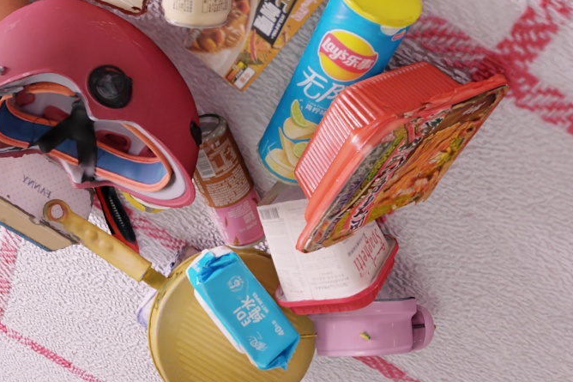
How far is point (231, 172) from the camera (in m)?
0.808
